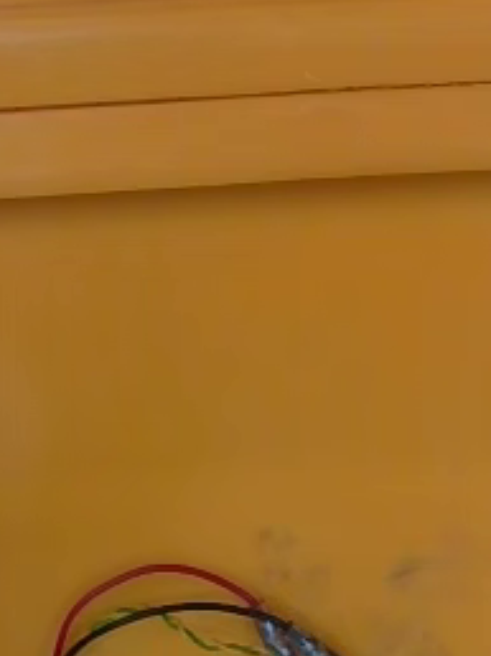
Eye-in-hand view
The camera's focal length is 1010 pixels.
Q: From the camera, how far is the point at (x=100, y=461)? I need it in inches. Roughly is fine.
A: 11
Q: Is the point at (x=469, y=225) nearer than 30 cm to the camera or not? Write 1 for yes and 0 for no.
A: 1
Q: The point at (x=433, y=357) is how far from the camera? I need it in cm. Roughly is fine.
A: 25
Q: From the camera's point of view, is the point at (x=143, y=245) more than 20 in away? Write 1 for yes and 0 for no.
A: 0
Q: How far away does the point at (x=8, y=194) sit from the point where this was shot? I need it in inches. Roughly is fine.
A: 7
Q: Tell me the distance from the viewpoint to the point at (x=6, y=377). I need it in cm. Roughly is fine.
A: 26
